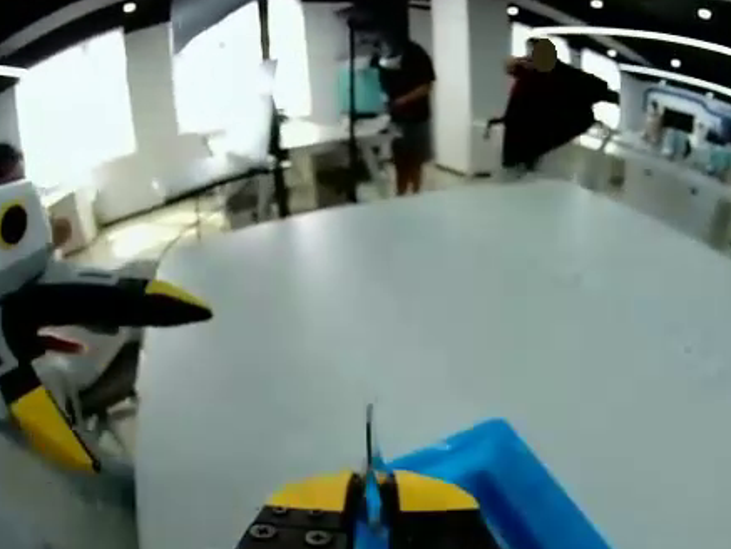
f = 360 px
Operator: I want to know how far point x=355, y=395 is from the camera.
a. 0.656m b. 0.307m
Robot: b.
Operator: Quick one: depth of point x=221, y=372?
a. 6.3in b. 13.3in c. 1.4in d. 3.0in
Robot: b.
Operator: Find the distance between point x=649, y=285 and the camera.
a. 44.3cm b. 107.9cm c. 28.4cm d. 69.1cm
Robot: a.
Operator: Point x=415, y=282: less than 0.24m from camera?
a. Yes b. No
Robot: b.
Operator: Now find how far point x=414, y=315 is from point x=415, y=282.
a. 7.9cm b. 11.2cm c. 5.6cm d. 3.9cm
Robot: a.
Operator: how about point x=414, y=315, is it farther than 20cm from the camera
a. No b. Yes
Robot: b.
